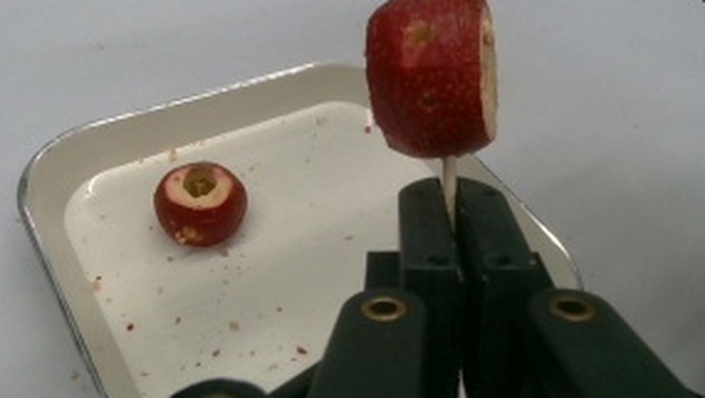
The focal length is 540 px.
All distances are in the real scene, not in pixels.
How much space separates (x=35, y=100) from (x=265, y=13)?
119 mm

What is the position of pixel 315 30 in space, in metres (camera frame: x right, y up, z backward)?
(-0.019, 0.089, -0.286)

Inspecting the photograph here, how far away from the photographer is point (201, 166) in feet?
0.616

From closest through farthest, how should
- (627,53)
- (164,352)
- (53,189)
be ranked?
(164,352) → (53,189) → (627,53)

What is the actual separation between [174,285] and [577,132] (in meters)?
0.205

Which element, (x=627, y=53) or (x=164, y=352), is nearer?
(x=164, y=352)

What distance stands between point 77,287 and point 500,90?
214 mm

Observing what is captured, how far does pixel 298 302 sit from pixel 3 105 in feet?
0.469

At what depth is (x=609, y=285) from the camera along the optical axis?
0.684 feet

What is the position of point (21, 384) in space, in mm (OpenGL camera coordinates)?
(-91, -51, -155)

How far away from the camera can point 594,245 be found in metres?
0.221

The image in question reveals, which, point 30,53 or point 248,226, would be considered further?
point 30,53

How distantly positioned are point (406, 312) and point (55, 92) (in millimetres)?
210

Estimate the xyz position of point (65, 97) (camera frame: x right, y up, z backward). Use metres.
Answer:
(-0.116, 0.041, -0.226)

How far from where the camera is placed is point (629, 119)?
0.930 feet

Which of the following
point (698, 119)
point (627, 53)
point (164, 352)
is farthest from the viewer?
point (627, 53)

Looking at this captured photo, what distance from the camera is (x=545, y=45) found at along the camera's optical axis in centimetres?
31.7

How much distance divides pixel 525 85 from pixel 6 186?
24.1cm

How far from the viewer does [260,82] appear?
223 mm

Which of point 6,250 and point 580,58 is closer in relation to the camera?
point 6,250

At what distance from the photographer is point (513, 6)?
341 mm

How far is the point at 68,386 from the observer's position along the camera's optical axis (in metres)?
0.156

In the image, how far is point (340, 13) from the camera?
11.82 inches
